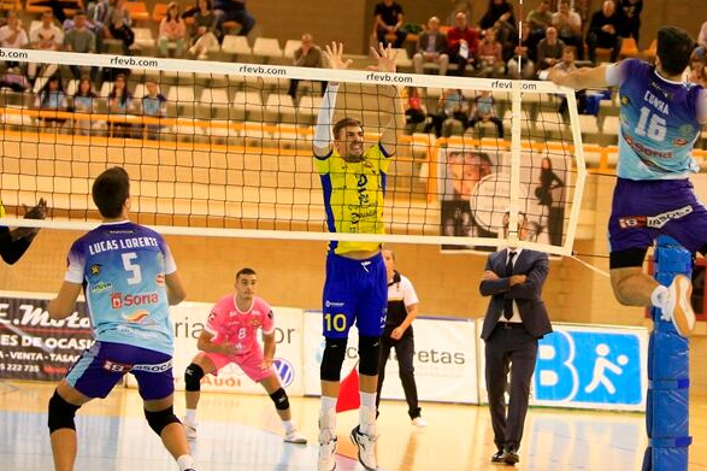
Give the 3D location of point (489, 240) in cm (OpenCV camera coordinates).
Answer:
(97, 3, 1009)

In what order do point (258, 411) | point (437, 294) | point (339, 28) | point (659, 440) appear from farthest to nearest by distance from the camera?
point (339, 28) > point (437, 294) > point (258, 411) > point (659, 440)

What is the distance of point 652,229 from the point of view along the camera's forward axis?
9275 millimetres

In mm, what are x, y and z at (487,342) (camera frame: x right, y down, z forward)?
(1242, 996, 13182)

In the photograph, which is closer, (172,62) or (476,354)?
(172,62)

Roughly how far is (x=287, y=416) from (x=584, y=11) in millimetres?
20967

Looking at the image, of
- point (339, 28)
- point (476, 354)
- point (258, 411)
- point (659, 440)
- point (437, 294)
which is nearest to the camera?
point (659, 440)

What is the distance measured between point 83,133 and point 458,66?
273 inches

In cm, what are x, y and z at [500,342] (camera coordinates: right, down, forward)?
(134, 98, 1295)

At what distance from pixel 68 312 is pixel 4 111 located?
39.2 feet

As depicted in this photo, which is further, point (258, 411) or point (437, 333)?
point (437, 333)

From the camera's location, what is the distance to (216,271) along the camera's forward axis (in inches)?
954

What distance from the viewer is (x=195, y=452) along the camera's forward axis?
1235cm

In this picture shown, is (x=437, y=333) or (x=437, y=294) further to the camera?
(x=437, y=294)

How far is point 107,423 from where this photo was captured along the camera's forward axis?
14345mm

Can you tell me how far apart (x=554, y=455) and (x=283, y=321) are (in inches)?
291

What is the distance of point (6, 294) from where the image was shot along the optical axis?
20.2 m

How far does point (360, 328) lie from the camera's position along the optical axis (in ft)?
34.6

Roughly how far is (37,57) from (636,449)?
8.12 meters

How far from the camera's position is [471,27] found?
29.2 m

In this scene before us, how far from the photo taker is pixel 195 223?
22.8 metres

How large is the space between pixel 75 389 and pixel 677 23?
2655 centimetres

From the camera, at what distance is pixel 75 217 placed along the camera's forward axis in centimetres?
2272
